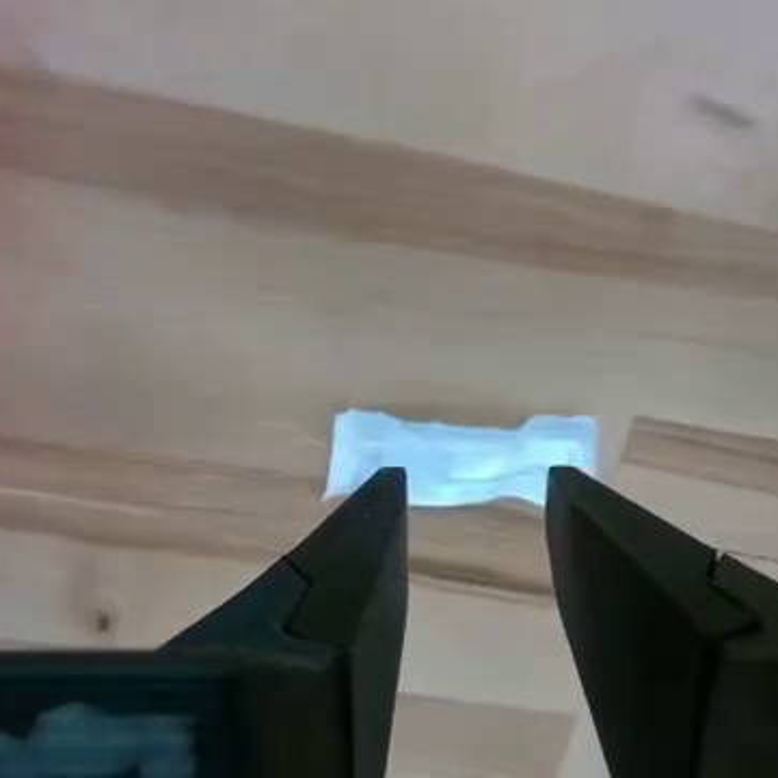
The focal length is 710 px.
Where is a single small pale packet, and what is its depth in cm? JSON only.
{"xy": [463, 452], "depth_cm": 15.7}
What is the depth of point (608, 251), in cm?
14.1
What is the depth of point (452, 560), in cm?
16.7
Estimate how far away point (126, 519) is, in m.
0.160
